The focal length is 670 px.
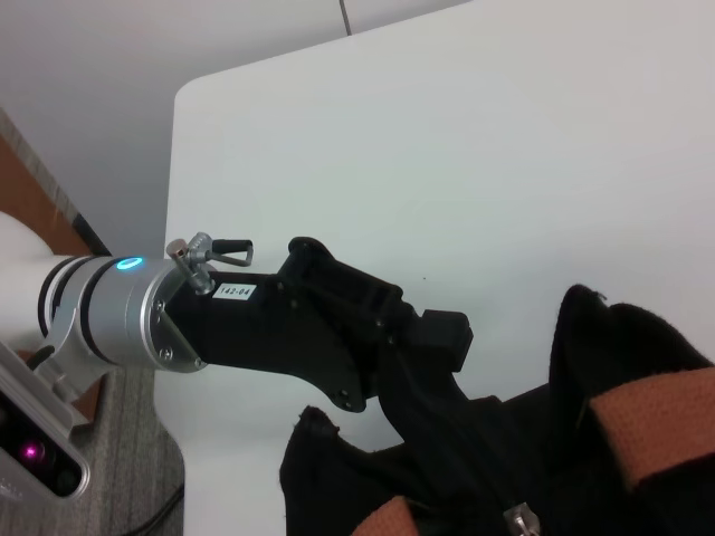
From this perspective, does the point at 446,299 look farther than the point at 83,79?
No

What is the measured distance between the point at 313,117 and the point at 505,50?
0.603 ft

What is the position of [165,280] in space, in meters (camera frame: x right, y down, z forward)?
(-0.081, 0.005, 0.275)

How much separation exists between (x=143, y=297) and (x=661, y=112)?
16.61 inches

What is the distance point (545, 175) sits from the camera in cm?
50.2

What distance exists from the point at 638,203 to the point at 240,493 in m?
0.320

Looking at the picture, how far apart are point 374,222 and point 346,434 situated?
173 millimetres

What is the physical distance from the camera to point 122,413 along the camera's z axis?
1.404 meters

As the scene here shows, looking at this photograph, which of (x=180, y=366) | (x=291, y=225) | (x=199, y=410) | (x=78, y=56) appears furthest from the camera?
(x=78, y=56)

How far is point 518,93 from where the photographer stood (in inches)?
22.52

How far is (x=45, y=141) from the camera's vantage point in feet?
2.567

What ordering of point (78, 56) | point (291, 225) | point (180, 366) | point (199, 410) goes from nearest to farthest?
1. point (180, 366)
2. point (199, 410)
3. point (291, 225)
4. point (78, 56)

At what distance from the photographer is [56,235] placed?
55.22 inches

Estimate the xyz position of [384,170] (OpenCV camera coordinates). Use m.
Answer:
(0.016, -0.080, 0.544)

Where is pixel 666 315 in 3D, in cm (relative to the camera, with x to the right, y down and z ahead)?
(17.9, 2.7, 40.6)

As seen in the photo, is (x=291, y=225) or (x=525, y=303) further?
(x=291, y=225)

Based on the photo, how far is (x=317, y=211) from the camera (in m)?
0.529

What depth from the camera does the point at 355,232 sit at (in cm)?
50.5

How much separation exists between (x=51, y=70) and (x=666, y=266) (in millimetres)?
628

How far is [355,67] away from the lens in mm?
650

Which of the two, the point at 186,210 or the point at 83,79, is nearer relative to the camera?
the point at 186,210

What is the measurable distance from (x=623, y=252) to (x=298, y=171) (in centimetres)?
26.6

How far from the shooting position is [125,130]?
0.779 metres
